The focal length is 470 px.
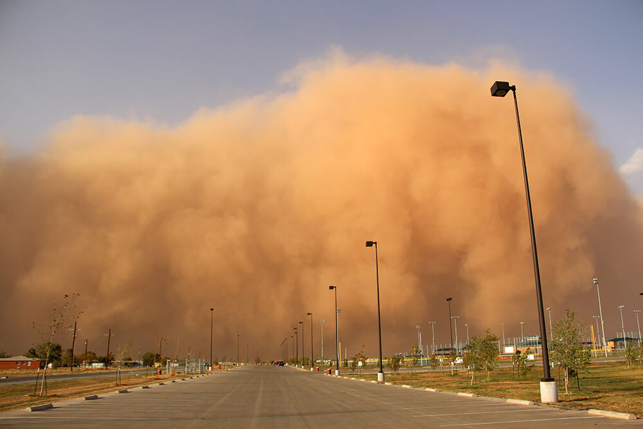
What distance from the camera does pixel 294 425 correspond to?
1086 cm

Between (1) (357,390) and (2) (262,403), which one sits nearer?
(2) (262,403)

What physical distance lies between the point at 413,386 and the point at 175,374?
113ft

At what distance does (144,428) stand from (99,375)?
166 feet

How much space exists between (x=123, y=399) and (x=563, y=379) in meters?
21.1

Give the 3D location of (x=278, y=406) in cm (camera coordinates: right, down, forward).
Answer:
(-147, 647, 1588)

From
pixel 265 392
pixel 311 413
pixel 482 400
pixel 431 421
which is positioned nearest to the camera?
pixel 431 421

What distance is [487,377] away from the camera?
1277 inches

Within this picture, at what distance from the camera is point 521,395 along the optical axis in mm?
17484

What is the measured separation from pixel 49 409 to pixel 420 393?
564 inches

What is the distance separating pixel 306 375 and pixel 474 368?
29529 millimetres

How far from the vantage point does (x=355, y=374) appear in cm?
5022

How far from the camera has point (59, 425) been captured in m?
10.8

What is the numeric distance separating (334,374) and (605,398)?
136ft

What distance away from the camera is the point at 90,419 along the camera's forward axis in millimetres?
12000

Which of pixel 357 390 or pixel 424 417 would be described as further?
pixel 357 390

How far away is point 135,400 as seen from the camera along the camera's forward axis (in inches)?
731

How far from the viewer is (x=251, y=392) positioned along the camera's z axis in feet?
78.3

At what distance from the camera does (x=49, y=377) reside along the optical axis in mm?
48906

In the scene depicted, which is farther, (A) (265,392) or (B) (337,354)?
(B) (337,354)

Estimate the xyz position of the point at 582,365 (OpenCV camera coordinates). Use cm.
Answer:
(1044, 601, 1878)

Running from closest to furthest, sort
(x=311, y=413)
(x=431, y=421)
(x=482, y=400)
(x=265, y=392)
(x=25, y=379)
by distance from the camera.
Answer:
(x=431, y=421) < (x=311, y=413) < (x=482, y=400) < (x=265, y=392) < (x=25, y=379)

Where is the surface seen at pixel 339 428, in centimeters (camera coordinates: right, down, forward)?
(38, 465, 1020)
